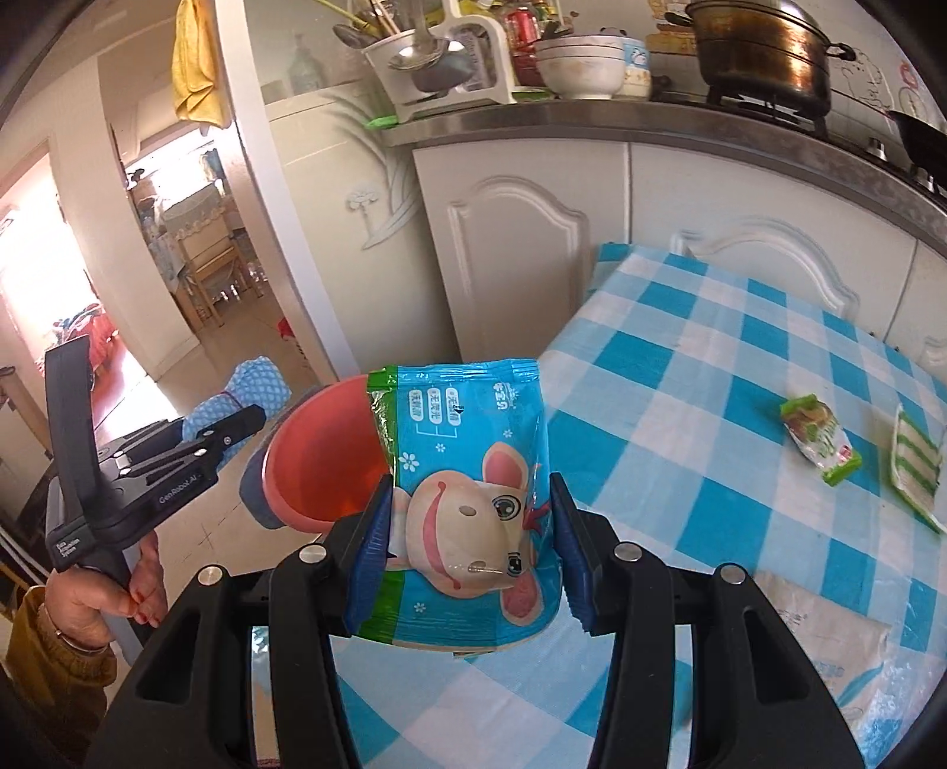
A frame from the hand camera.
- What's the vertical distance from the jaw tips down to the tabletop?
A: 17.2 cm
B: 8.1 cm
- B
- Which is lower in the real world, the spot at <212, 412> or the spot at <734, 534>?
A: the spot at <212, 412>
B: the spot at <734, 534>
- B
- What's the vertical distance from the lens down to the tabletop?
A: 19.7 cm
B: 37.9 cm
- A
